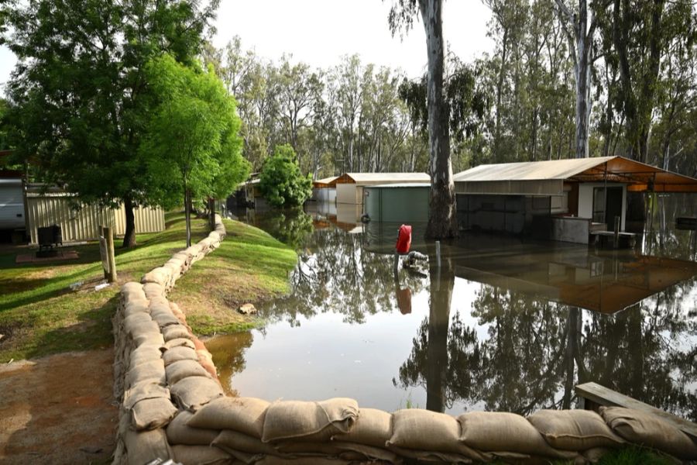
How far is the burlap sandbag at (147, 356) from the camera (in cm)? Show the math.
Opposite edges: (129, 364), (161, 352)
Real size: about 36.7 cm
Size in the image = sqrt((161 - 129)^2 + (364 - 352)^2) = 34 px
Focal length: about 470 px
Depth = focal length * real size / size in the image = 470 * 36.7 / 34 = 507.3 cm
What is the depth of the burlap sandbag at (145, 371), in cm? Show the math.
Opposite edges: (125, 378), (165, 374)
Real size: about 38.7 cm
Size in the image = sqrt((165 - 125)^2 + (378 - 374)^2) = 40 px
Depth = focal length * real size / size in the image = 470 * 38.7 / 40 = 454.7 cm
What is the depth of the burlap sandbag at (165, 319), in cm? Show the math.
Opposite edges: (151, 314), (180, 324)
Real size: about 40.8 cm
Size in the image = sqrt((180 - 151)^2 + (324 - 314)^2) = 31 px
Depth = focal length * real size / size in the image = 470 * 40.8 / 31 = 618.6 cm
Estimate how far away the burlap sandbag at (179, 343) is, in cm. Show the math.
Opposite edges: (164, 346), (195, 345)
Real size: about 35.7 cm
Size in the image = sqrt((195 - 164)^2 + (346 - 345)^2) = 31 px
Depth = focal length * real size / size in the image = 470 * 35.7 / 31 = 541.3 cm
